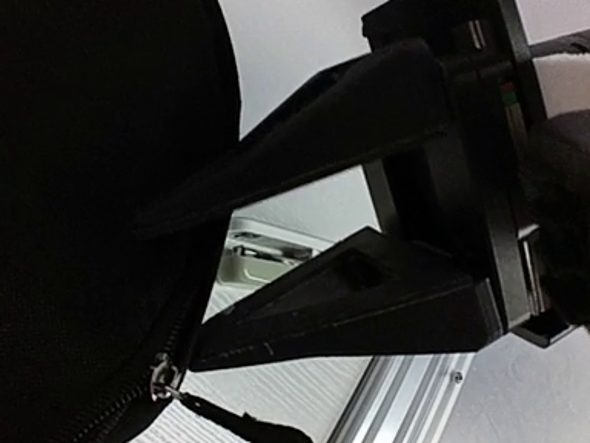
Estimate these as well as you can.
The distance from the camera to the point at x=235, y=226 is 32.7 cm.
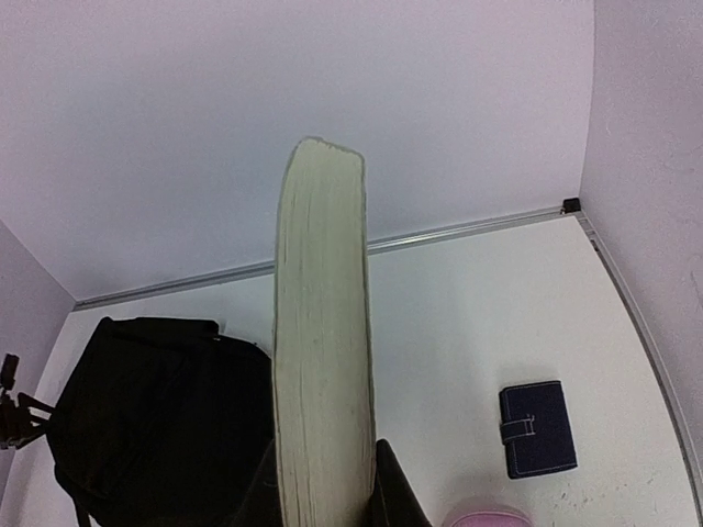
The distance from the camera to the point at x=70, y=198 is 58.6 cm.
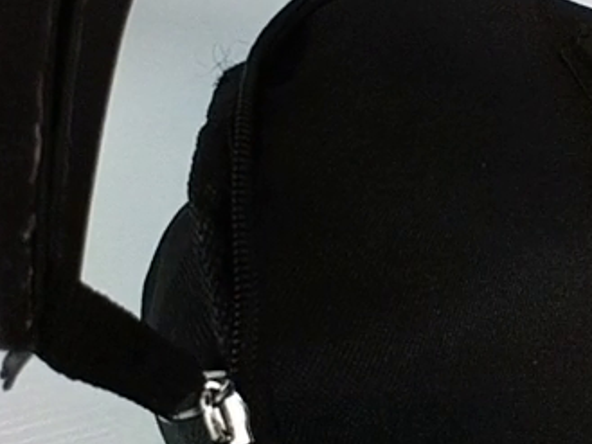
The distance from the camera to the point at x=195, y=6 is 44.5 cm.
